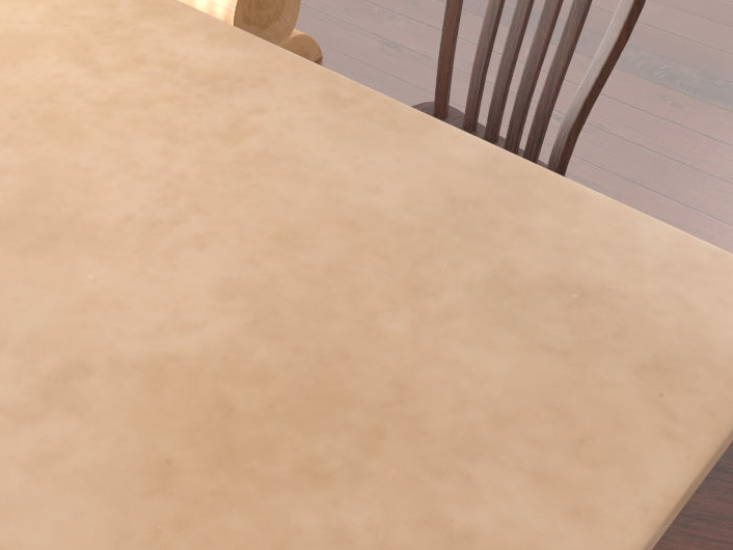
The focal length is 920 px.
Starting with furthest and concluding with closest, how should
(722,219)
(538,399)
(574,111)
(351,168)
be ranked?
(722,219) → (574,111) → (351,168) → (538,399)

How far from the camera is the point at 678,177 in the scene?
117 inches

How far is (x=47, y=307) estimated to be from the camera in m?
0.75

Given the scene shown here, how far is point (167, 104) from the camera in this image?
975 mm

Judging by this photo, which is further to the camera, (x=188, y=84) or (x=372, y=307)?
(x=188, y=84)

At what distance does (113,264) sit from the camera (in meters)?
0.79

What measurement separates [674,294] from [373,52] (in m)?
2.95

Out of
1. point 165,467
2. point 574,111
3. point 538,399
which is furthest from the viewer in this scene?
point 574,111

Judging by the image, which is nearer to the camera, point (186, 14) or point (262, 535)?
point (262, 535)

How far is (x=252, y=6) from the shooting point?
314 cm

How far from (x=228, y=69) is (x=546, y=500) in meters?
0.62

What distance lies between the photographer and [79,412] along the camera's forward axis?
2.19 feet

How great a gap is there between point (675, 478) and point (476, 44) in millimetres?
3166

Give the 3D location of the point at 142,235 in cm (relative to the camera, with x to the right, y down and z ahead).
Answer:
(-20, -4, 82)

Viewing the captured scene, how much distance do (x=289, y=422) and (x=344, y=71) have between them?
9.64ft

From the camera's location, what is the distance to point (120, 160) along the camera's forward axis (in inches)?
35.5

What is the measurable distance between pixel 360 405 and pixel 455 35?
1065 millimetres

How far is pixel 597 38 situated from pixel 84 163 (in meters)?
3.09

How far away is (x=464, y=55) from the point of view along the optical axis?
140 inches

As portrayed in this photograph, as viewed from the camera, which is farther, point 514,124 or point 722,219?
point 722,219

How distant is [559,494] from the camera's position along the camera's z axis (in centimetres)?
62

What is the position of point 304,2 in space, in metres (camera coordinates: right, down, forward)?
(-0.26, -1.13, 3.87)

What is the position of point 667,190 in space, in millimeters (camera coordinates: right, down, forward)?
(944, -265, 2928)
